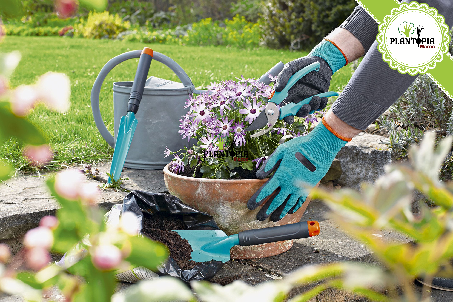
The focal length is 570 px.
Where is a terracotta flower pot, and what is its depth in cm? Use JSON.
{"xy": [230, 208], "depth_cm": 118.0}
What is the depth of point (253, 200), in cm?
115.5
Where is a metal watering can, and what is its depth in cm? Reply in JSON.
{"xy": [152, 110], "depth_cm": 154.2}
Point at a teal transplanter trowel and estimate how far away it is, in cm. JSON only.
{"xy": [130, 116], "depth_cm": 141.1}
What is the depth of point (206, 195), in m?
1.18
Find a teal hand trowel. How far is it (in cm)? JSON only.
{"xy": [252, 236], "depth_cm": 113.2}
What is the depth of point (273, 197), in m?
1.17
